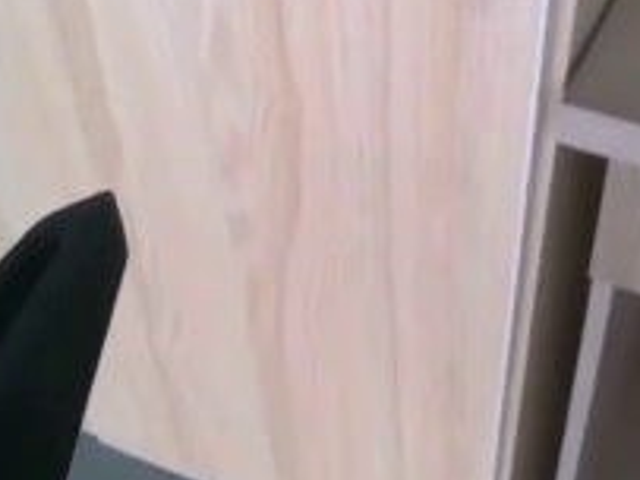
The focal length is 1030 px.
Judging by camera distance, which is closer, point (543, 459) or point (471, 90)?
point (471, 90)

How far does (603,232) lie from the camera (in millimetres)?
588

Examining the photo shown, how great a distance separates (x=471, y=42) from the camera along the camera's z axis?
52.8cm

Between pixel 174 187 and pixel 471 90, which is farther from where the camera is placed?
pixel 174 187

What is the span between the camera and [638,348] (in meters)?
1.036

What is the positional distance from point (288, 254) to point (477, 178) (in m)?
0.174

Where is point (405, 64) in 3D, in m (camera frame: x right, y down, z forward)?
(0.047, -0.093, 0.558)

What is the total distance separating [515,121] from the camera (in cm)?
54.7

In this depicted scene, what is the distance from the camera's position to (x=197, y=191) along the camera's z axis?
0.712m

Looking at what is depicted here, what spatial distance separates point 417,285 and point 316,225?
0.252 feet

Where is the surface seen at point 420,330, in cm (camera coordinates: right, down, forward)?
(7.1, 6.3, 70.4)

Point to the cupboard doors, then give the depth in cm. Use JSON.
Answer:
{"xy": [234, 153], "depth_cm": 66.8}

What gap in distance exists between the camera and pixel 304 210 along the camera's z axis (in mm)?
676

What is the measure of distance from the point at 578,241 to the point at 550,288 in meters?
0.038

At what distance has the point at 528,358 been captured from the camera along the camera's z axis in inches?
27.49

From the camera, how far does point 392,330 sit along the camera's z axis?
0.718 metres

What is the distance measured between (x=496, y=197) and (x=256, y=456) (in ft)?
1.441
